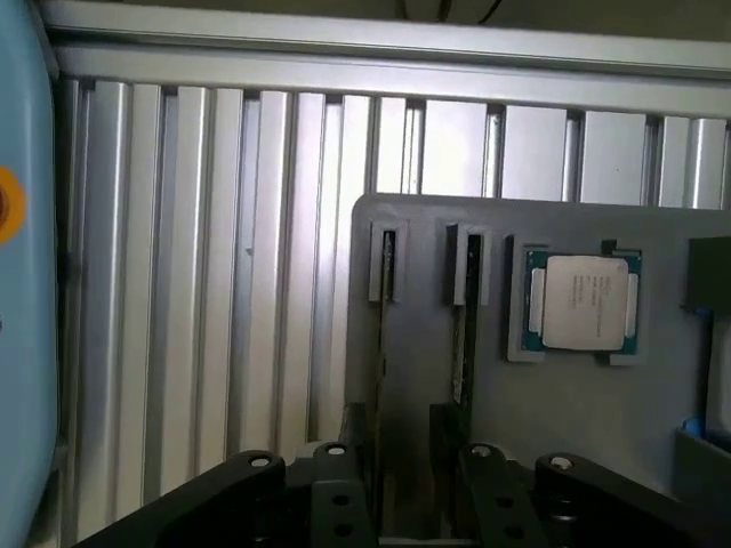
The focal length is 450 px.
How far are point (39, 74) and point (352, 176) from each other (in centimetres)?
13.7

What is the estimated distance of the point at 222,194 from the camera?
8.60 inches

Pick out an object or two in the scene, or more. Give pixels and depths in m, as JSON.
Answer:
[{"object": "grey holder", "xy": [434, 228], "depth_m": 0.213}, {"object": "processor chip", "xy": [583, 299], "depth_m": 0.200}, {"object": "ram", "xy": [463, 331], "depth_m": 0.199}]

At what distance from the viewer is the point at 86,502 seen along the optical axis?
21.9 cm

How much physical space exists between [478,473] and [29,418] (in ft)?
0.617

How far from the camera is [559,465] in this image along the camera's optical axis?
0.100 meters

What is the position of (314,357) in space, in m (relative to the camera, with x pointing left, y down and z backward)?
(0.025, 0.039, -0.222)

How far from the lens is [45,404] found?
0.188 metres

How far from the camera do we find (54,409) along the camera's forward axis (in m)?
0.192

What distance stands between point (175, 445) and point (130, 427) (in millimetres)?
24

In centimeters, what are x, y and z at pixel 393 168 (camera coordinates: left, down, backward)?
(-1.4, -5.4, -21.9)

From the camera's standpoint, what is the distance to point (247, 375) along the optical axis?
221mm

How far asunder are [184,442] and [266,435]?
40 mm

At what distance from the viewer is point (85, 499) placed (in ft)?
0.718

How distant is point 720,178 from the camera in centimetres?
22.2
